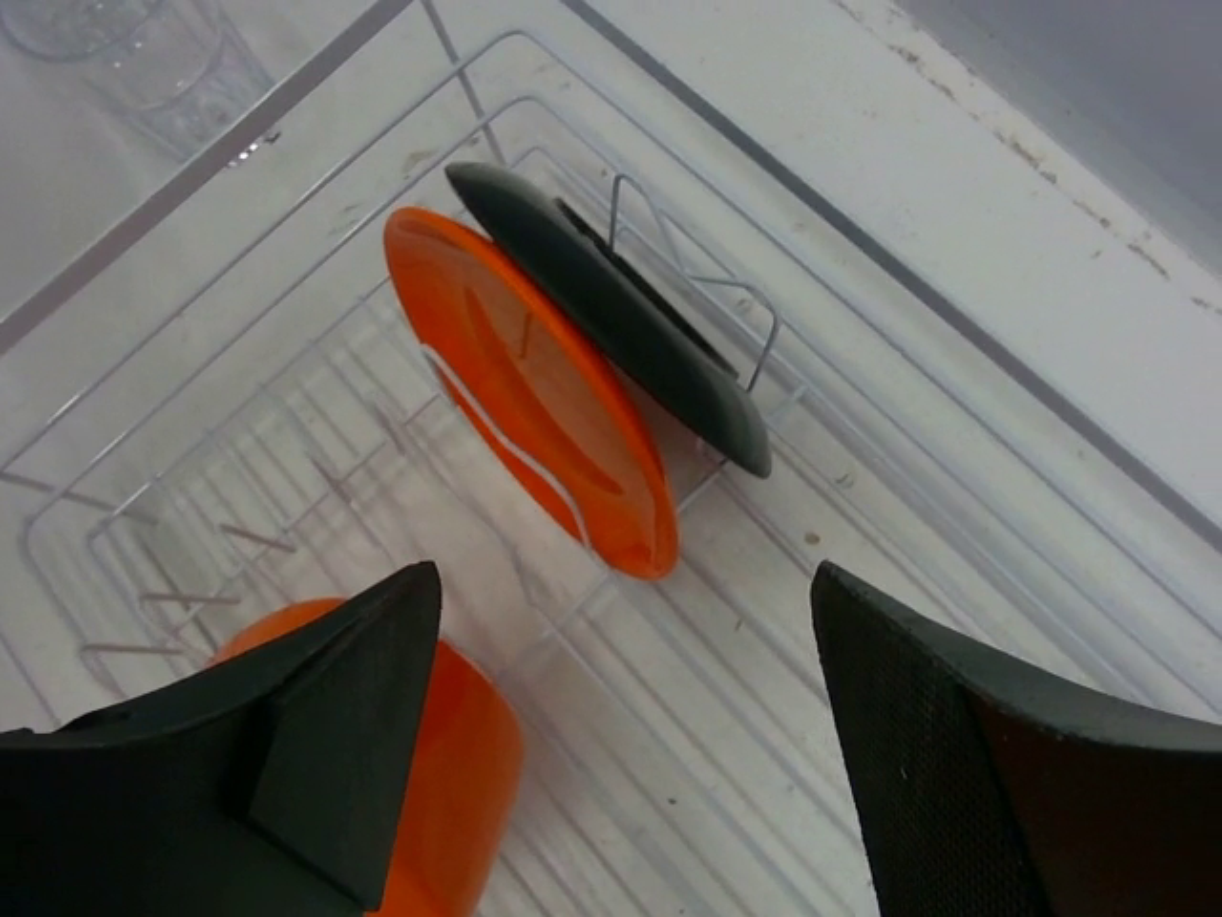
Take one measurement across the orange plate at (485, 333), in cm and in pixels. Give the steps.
Actual size ≈ 13.2 cm
Edges: (398, 212), (677, 547)
Apparent size = sqrt((677 - 398)^2 + (547 - 212)^2) = 436 px
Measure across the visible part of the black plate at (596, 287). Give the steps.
Actual size ≈ 13.2 cm
Edges: (472, 163), (771, 462)
Apparent size = sqrt((771 - 472)^2 + (462 - 163)^2) = 423 px
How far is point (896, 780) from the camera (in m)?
0.10
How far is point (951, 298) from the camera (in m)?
0.33
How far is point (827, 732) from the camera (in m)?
0.30
